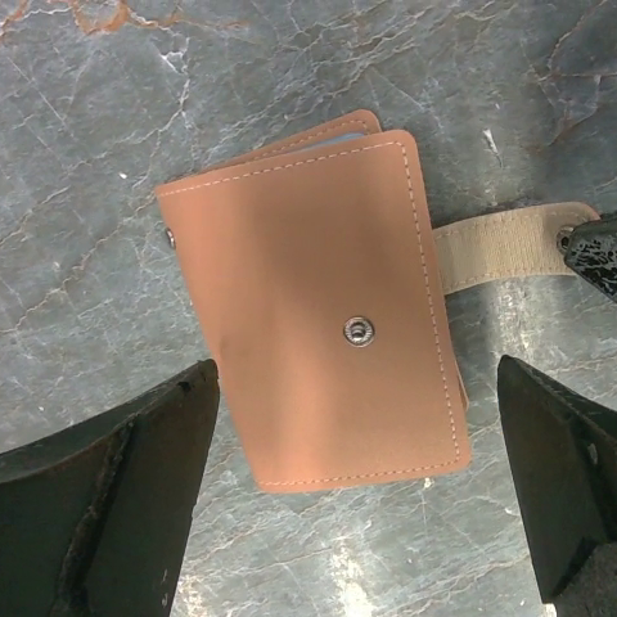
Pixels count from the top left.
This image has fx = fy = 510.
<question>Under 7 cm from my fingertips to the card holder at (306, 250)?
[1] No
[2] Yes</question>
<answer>2</answer>
